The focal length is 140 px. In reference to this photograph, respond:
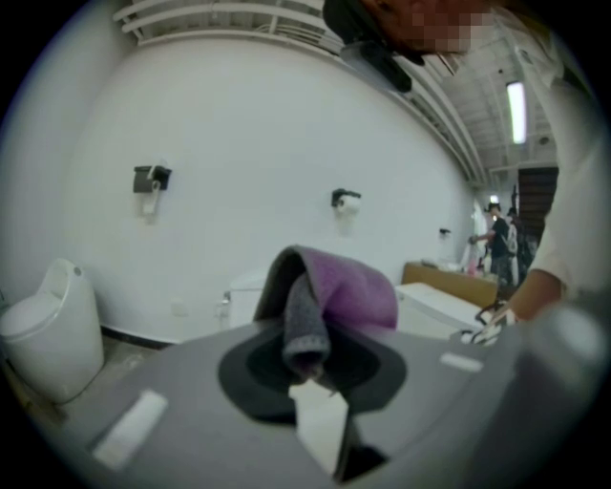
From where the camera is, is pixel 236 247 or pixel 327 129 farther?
pixel 327 129

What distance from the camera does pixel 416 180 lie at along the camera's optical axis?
47.81 inches

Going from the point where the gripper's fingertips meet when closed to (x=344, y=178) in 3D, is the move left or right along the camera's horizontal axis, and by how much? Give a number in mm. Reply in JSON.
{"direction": "right", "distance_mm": 250}

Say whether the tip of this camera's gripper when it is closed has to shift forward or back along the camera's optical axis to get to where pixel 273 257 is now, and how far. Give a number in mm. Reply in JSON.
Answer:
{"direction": "forward", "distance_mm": 673}

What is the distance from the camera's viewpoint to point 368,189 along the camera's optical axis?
0.977 metres

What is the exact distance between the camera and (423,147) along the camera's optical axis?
1.269 m

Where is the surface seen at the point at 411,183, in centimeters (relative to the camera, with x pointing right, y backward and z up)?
(106.3, -118.4, 61.1)

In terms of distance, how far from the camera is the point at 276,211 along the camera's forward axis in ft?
2.510

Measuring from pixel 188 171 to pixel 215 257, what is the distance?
1.572 feet

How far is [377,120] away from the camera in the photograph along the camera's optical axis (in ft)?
3.216

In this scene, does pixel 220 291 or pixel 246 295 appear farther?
pixel 220 291

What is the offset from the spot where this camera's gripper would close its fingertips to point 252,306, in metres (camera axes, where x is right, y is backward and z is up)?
(-0.197, -0.358, -0.165)

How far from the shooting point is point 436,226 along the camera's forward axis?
4.736 feet

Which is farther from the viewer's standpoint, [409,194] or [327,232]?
[409,194]

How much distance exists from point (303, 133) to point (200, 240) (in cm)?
86.8

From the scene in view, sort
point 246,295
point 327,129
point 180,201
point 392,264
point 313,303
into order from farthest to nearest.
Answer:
point 392,264, point 327,129, point 180,201, point 246,295, point 313,303

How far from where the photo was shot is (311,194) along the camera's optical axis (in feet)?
2.715

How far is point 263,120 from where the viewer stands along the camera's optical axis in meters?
0.675

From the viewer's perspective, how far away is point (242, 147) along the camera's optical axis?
661mm

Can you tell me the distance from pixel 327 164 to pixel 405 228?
0.922 metres

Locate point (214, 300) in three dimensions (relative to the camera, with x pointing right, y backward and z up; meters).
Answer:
(-0.504, -0.683, -0.308)

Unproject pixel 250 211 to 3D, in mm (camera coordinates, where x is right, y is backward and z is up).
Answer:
(-290, -716, 174)

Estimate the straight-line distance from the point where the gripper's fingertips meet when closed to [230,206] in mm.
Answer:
736

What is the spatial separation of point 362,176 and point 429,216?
110.2 cm

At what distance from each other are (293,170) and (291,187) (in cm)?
10.6

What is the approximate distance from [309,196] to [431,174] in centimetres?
175.2

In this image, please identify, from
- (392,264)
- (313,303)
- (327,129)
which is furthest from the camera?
(392,264)
